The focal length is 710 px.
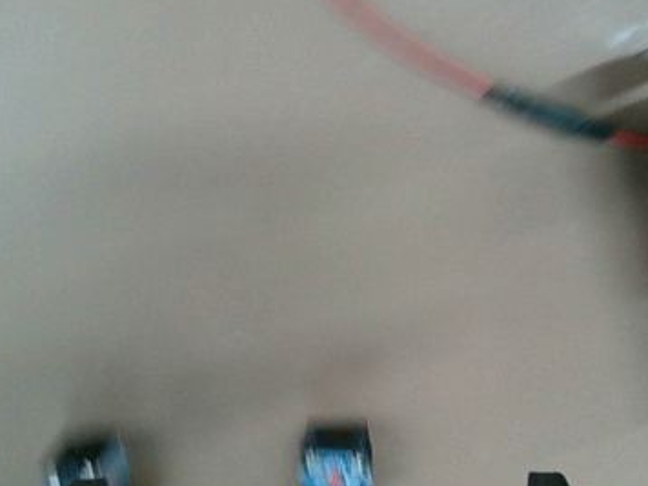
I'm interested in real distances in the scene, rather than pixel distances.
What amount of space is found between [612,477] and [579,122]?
0.197 meters

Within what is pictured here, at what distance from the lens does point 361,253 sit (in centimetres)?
34.0

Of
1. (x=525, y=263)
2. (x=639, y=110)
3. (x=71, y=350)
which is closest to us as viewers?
(x=639, y=110)

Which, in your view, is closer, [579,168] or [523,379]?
[579,168]

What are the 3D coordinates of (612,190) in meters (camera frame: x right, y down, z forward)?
(0.136, -0.025, 0.323)

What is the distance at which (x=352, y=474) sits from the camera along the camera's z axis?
34.9cm

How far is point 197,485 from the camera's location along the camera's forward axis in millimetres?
389

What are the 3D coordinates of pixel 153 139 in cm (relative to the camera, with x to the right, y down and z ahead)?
(-7.7, -4.8, 32.6)

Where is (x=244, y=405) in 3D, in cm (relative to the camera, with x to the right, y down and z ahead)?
(-4.1, 8.4, 37.1)

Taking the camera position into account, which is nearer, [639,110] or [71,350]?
[639,110]

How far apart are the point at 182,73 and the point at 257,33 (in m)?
0.038

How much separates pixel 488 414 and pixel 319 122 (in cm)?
17.5

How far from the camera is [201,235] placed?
1.119 feet

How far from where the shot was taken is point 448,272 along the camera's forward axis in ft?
1.119

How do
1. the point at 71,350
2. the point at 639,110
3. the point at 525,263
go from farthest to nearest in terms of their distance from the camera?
the point at 71,350 → the point at 525,263 → the point at 639,110

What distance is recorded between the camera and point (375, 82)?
0.313 m

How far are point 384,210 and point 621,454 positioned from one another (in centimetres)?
18.8

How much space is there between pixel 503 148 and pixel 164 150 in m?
0.156

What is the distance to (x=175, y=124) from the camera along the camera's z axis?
32.4 cm

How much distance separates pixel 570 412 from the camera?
36.3cm

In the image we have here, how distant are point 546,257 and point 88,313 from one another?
0.227 m

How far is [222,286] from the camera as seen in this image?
0.349 meters
